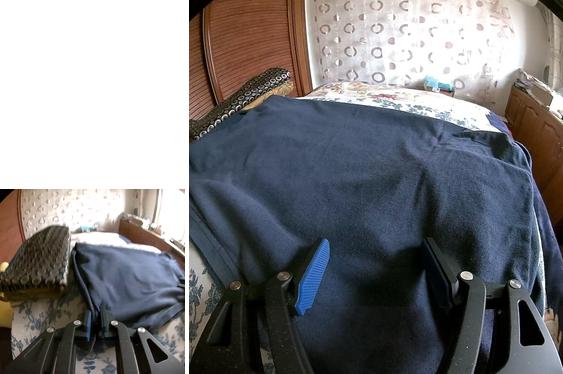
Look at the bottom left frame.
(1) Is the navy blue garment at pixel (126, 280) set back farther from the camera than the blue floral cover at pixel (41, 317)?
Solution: Yes
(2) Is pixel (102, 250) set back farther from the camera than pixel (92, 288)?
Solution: Yes
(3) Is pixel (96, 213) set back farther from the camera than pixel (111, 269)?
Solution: Yes
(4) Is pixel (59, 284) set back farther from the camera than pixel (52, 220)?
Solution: No
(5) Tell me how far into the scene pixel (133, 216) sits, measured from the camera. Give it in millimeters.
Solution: Around 1356 millimetres
